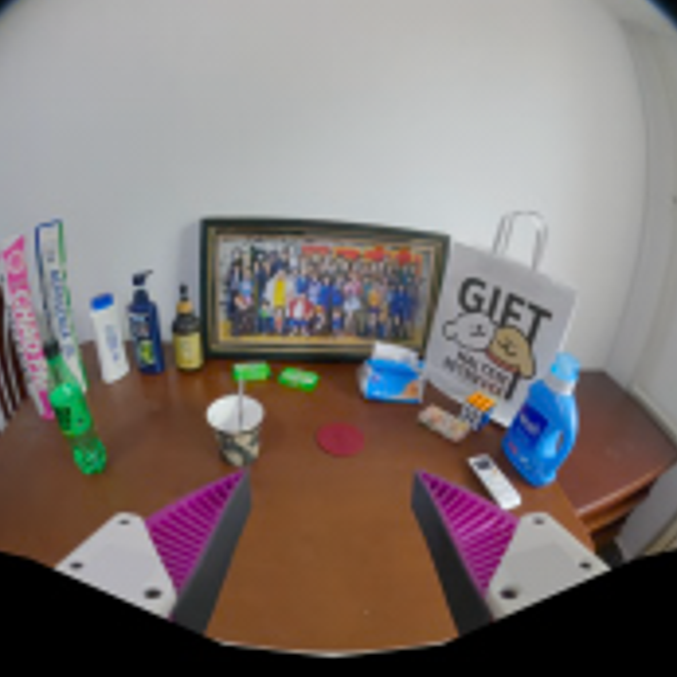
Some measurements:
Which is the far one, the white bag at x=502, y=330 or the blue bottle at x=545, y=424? The white bag
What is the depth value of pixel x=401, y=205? Approximately 0.835m
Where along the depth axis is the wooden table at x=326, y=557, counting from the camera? Approximately 0.403m
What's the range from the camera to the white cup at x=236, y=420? Approximately 0.573m
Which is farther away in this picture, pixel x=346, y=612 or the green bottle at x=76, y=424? The green bottle at x=76, y=424
